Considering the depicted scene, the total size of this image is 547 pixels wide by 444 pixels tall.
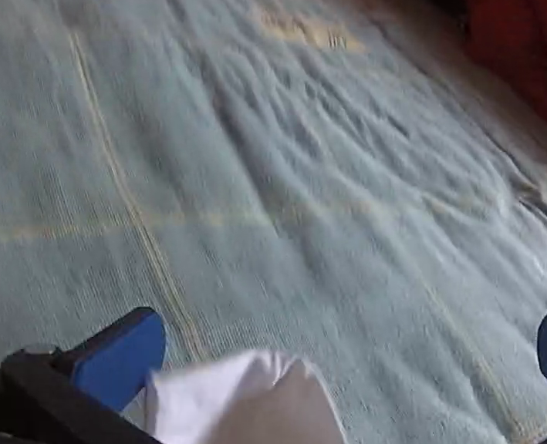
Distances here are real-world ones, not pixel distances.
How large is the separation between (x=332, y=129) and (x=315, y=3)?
0.232 metres

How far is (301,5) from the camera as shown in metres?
0.545

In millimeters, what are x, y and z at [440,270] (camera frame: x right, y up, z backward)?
(100, -30, -337)

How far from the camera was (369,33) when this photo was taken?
57.5 cm

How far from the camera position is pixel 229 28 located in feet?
1.434

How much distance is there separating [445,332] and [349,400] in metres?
0.084

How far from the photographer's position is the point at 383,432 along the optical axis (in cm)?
23.7

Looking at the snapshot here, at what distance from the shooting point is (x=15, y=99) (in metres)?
0.277

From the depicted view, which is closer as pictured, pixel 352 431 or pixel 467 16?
pixel 352 431

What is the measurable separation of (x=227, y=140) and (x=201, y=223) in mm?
75

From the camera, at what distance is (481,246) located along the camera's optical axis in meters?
0.380

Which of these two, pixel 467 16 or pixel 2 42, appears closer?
pixel 2 42

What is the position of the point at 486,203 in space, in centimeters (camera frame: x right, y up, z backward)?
(16.5, 1.4, -42.7)

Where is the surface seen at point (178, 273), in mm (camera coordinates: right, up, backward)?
(-42, -23, -251)

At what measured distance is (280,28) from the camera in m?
0.478

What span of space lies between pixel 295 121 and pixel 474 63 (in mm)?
400

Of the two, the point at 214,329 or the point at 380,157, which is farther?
the point at 380,157

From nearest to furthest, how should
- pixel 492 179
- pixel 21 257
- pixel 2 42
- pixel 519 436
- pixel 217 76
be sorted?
pixel 21 257 → pixel 519 436 → pixel 2 42 → pixel 217 76 → pixel 492 179

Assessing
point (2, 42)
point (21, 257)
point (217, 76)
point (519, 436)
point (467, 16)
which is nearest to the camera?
point (21, 257)

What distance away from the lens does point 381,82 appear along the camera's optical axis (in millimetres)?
495

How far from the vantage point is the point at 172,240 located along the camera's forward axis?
0.262 m

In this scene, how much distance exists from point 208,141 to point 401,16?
0.453 metres

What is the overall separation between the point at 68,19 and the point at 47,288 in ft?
0.686
